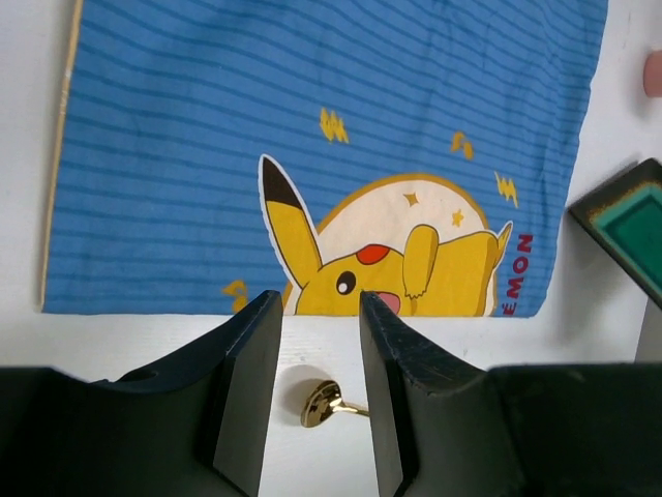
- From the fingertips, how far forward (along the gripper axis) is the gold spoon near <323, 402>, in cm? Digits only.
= 2.7
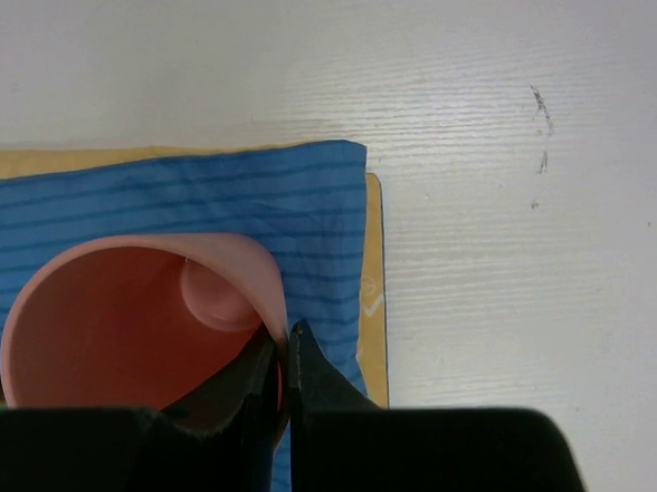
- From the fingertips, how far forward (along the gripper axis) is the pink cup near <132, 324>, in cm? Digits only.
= 1.7
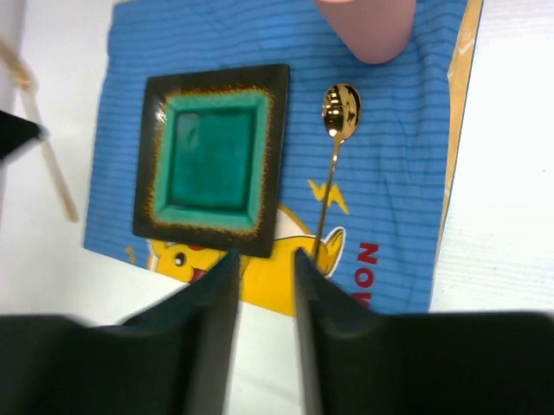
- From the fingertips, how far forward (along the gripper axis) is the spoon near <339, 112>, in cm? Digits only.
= 20.4
